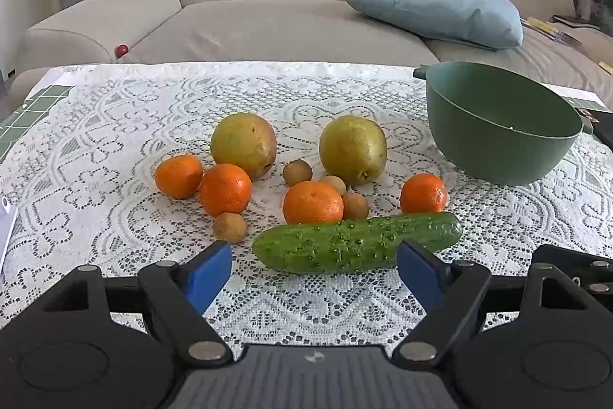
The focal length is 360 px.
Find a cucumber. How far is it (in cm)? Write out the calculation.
Position in the image: (350, 244)
Opposite edges: (356, 220), (360, 270)
Size in pixels = √((360 - 356)² + (270 - 220)²) = 50 px
Real size ≈ 3.6 cm
Distance from the camera = focal length × real size / size in pixels = 360 × 3.6 / 50 = 25.9 cm
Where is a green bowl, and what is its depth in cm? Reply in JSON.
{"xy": [521, 120], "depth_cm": 43.2}
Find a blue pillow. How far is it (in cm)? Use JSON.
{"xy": [460, 14], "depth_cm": 76.0}
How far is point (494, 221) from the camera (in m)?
0.31
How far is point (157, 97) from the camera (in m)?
0.49
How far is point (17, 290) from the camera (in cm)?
20.8
